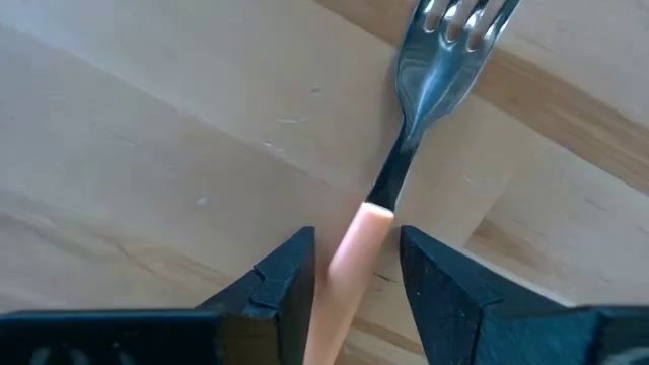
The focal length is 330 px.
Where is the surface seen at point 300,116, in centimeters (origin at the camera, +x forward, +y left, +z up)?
(10.1, 0.9, 2.1)

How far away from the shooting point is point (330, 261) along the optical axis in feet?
0.38

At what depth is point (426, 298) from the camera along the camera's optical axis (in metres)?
0.08

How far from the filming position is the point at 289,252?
82 millimetres

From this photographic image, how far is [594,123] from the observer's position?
4.01 inches

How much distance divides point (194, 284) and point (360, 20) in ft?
0.34

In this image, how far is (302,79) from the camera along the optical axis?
9.8 cm

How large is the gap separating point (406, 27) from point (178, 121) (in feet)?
0.24

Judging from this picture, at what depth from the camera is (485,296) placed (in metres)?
0.06

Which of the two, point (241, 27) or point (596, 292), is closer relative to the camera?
point (241, 27)

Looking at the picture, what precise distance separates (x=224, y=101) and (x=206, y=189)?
2.9 centimetres

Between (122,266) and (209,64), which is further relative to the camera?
(122,266)

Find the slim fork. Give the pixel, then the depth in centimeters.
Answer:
(407, 152), 10.2 centimeters

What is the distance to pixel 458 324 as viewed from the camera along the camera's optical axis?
0.07 meters

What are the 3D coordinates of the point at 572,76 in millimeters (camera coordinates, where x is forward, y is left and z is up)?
(98, -73, 32)

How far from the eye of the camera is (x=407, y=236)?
9.8 cm

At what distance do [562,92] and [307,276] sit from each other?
0.09 meters
